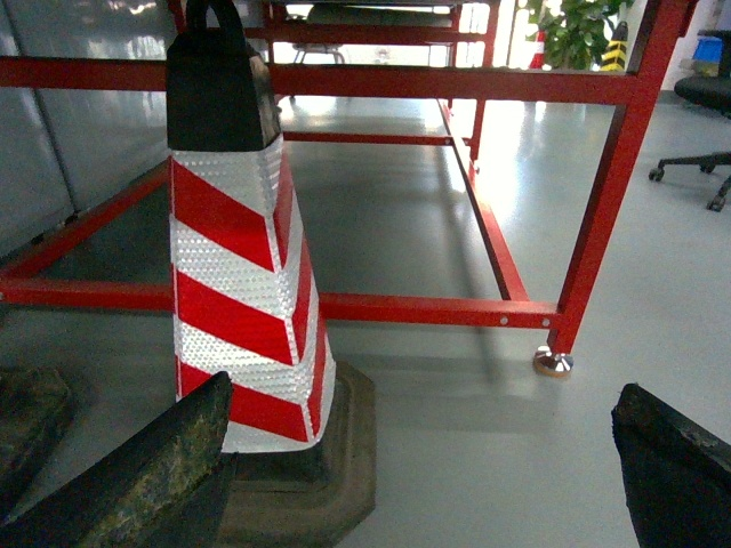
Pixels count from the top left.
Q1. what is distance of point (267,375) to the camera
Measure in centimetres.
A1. 58.5 cm

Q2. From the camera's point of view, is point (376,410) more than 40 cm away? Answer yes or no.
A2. yes

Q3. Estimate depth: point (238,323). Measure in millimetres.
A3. 553 mm

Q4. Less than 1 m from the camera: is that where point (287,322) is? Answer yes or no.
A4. yes

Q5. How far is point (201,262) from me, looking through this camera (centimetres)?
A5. 52.0 cm

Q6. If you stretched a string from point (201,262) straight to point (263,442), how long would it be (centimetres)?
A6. 27.3 cm

